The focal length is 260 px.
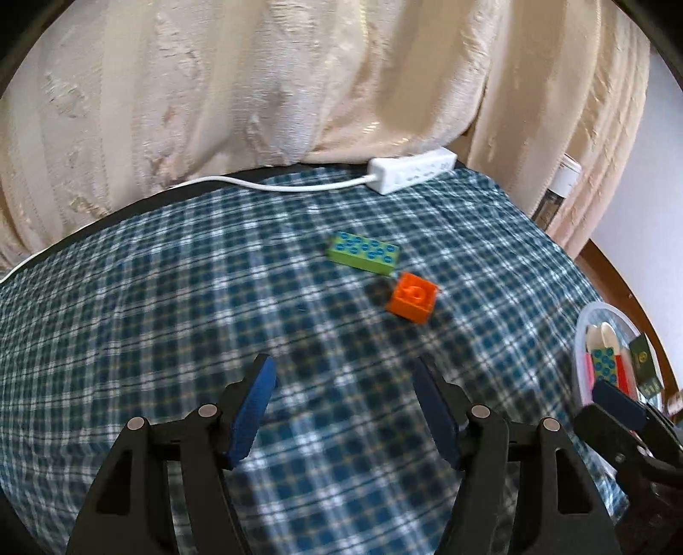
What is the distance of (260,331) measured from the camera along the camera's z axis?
7.82 inches

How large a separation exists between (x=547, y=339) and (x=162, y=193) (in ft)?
1.767

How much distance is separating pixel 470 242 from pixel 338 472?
0.282m

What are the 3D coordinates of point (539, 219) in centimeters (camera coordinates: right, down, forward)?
(54.4, -19.3, 55.9)

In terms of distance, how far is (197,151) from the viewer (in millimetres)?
282

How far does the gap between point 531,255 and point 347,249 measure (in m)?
0.263

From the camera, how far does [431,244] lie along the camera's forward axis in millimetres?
278

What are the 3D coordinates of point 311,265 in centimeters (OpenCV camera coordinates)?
(-2.9, -2.3, 24.6)

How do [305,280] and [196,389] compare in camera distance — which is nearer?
[196,389]

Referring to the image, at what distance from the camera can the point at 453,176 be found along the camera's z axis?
1.293 ft

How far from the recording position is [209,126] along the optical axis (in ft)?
0.829

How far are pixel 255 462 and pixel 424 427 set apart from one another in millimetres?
116

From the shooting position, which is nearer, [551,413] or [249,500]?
[249,500]

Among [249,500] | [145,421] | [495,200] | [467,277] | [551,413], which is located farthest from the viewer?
[495,200]

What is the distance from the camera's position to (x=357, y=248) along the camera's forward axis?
242 mm

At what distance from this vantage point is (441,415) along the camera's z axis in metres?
0.078

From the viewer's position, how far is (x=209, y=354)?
0.180 meters
